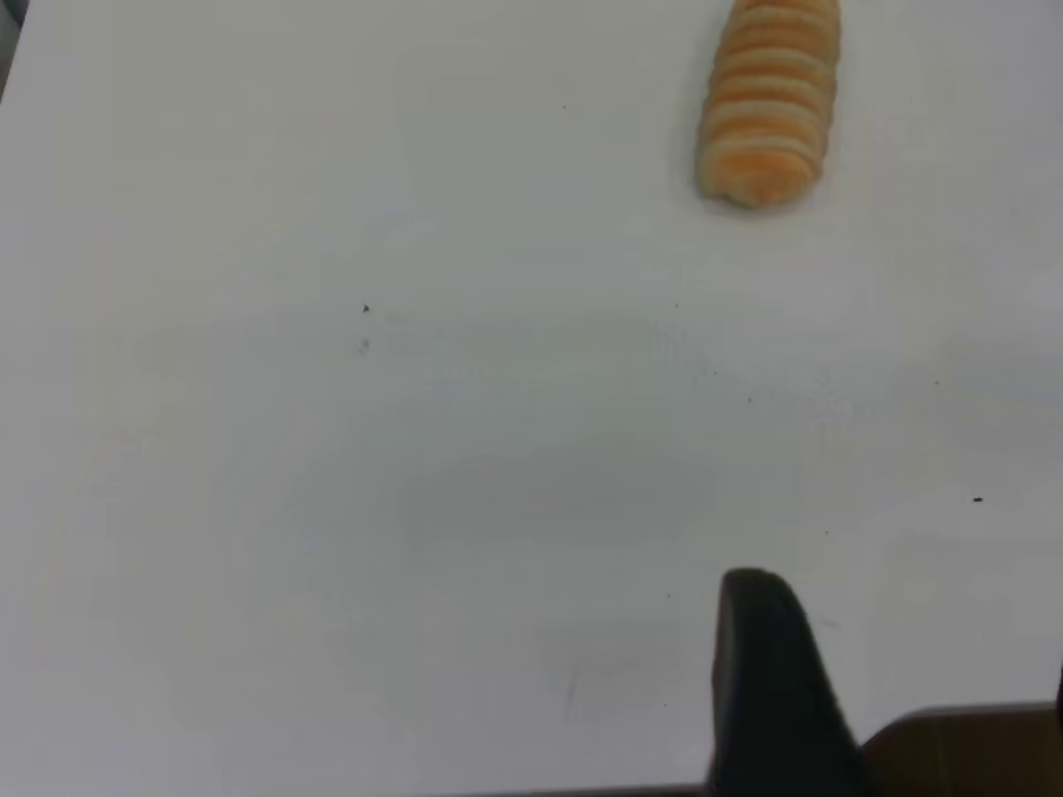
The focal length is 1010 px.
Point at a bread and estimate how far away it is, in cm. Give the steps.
Location: (768, 98)
Endpoints: (707, 89), (833, 111)
Apparent size = √((833 − 707)² + (111 − 89)²) = 128 px
True size ≈ 6.5 cm
Distance from the camera = focal length × true size ÷ apparent size = 1010 × 6.5 ÷ 128 = 51.3 cm
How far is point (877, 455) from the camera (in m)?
0.464
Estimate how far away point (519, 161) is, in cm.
54.9
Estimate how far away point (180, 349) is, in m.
0.502
